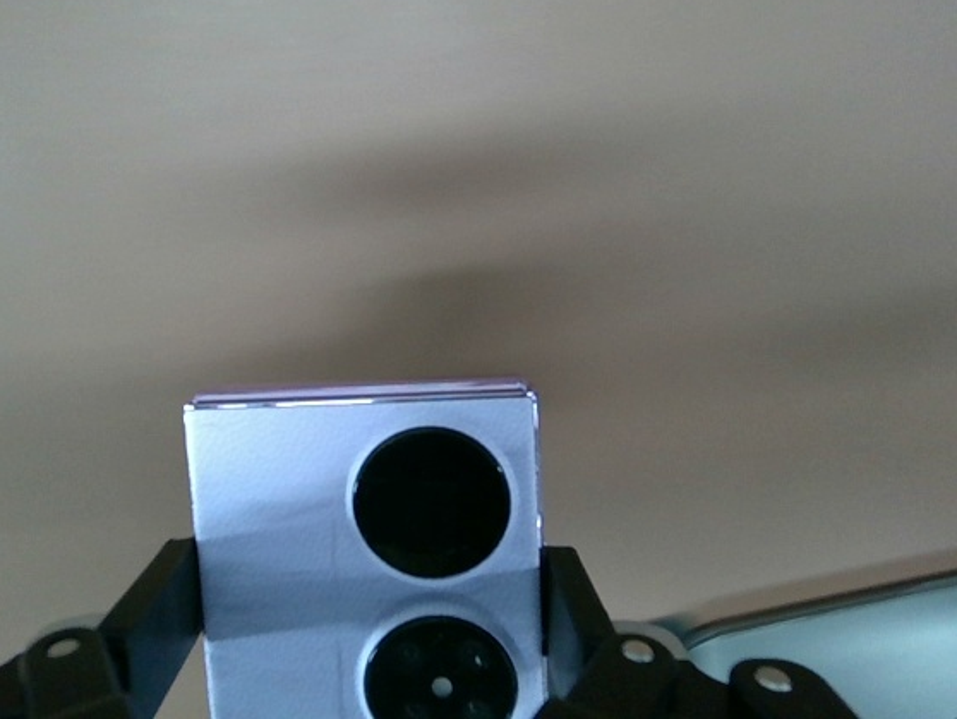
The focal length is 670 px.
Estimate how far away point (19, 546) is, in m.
0.356
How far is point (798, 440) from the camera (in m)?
0.348
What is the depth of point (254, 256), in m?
0.309
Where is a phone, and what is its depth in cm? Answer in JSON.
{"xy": [367, 513], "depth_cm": 13.0}
